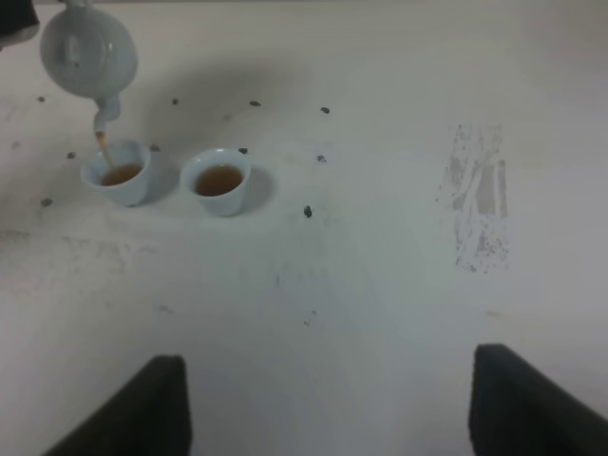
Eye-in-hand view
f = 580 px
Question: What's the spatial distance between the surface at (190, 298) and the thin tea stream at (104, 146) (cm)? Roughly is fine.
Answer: About 15 cm.

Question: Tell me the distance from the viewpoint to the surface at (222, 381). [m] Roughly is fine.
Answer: About 0.40 m.

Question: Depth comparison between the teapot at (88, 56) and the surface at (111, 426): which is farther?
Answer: The teapot at (88, 56).

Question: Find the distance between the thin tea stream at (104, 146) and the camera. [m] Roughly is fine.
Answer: About 0.49 m.

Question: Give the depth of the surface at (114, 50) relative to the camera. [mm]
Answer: About 429 mm.

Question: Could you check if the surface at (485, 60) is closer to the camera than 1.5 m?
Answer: Yes.

